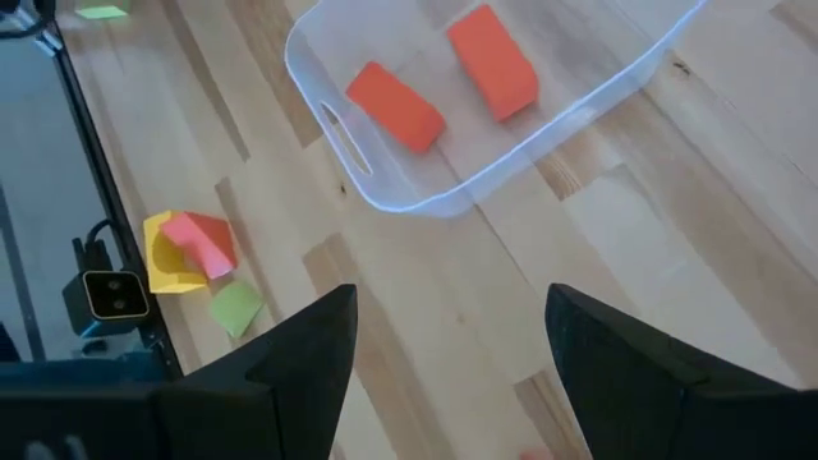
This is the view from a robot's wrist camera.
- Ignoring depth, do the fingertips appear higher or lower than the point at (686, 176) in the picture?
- Lower
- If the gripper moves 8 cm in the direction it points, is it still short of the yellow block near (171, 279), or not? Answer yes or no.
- Yes
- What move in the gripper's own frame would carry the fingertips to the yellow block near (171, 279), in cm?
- Left 19.9 cm, down 8.9 cm, forward 18.9 cm
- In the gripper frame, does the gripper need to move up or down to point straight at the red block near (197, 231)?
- Down
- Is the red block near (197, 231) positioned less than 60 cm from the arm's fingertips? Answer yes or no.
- Yes
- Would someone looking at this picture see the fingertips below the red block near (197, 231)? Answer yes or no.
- Yes
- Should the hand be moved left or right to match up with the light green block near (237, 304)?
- Left
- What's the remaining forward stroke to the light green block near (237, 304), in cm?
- 17.8 cm
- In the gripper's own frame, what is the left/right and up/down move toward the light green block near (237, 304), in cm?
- Left 14.6 cm, down 10.5 cm
